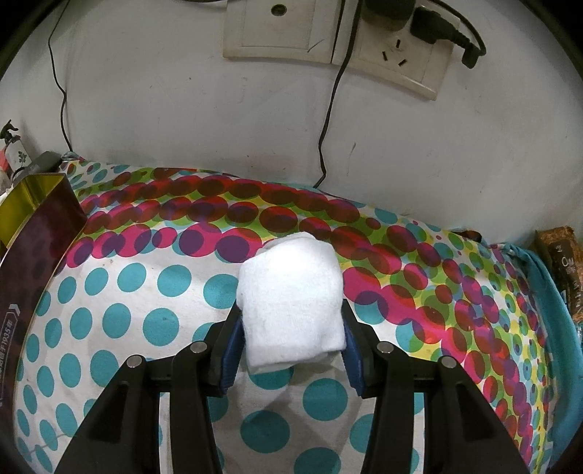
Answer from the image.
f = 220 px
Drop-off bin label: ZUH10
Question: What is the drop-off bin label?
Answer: The drop-off bin label is ZUH10.

Question: Tell me the distance from the camera to point <396, 282>. (Unit: centimeters) Tell me briefly.
Answer: The camera is separated from point <396, 282> by 15.2 cm.

Question: hey which is further back, the table seen at <153, 321> or point <359, 279>
Use a full sentence.
Answer: Between the table seen at <153, 321> and point <359, 279>, the greater distance from the camera belongs to point <359, 279>.

Question: How much distance separates the camera from point <110, 262> (centimeters)? Tell me briefly.
Answer: The distance between the lens and point <110, 262> is 13.1 cm.

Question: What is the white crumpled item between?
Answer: The white crumpled item is between the two black gripper fingers.

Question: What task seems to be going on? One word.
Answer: Grasping

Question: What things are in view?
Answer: White crumpled item, black gripper fingers, dotted cloth, dark box, wall sockets, plugs, cables

